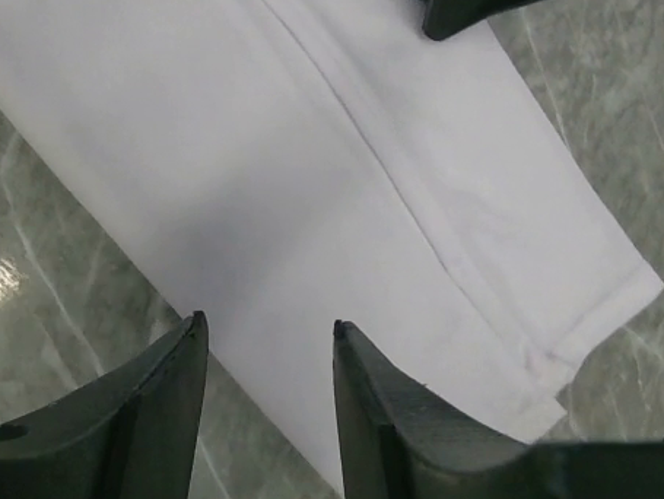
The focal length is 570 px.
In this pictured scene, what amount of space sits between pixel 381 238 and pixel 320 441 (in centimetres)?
10.2

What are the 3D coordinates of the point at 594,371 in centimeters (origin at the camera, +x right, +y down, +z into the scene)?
(15.3, 7.1, 34.2)

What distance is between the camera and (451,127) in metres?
0.309

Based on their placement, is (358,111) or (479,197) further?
(479,197)

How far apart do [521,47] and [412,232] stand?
0.132 metres

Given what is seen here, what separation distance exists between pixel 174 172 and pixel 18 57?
76mm

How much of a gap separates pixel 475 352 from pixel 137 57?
0.218m

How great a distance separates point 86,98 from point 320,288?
0.431ft

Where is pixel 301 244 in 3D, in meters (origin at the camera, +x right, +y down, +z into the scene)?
(-0.015, -0.002, 0.267)

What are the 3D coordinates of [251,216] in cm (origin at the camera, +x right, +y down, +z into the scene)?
(-3.7, -1.5, 25.8)

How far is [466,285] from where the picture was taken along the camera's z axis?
0.306m

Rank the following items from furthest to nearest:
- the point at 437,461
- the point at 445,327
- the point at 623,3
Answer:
the point at 623,3, the point at 445,327, the point at 437,461

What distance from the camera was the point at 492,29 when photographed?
32.6cm

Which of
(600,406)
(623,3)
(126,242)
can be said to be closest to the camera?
(126,242)

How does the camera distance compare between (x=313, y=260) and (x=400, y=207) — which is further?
(x=400, y=207)

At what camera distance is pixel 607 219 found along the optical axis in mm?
353

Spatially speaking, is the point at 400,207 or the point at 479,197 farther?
the point at 479,197

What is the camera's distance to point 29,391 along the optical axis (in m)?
0.214

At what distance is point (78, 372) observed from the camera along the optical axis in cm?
22.2

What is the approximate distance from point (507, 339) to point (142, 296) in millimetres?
192

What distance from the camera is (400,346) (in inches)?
11.27

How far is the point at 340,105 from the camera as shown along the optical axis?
28.2 centimetres

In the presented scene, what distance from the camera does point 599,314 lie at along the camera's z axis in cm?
34.3
